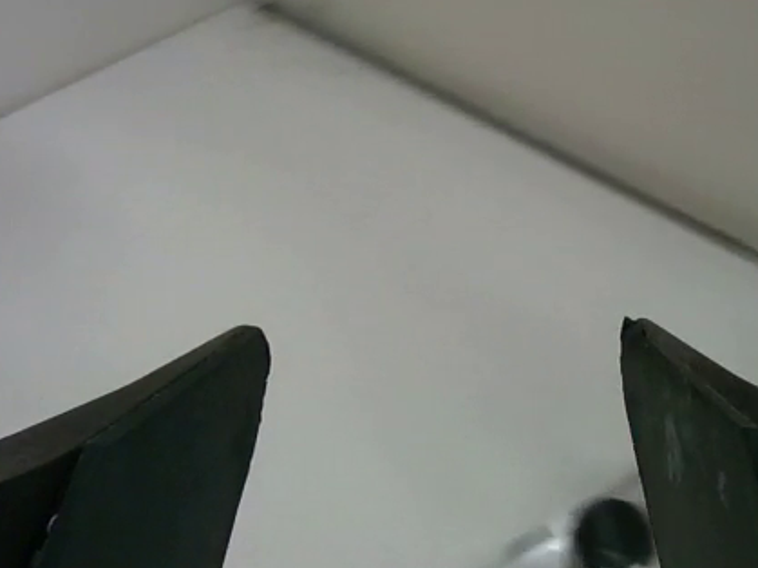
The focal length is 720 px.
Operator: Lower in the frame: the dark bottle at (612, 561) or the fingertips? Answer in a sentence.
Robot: The dark bottle at (612, 561) is lower in the frame.
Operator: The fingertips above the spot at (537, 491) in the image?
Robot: Yes.
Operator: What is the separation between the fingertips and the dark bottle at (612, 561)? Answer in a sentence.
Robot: The gap between the jaw tips and the dark bottle at (612, 561) is about 21.6 cm.
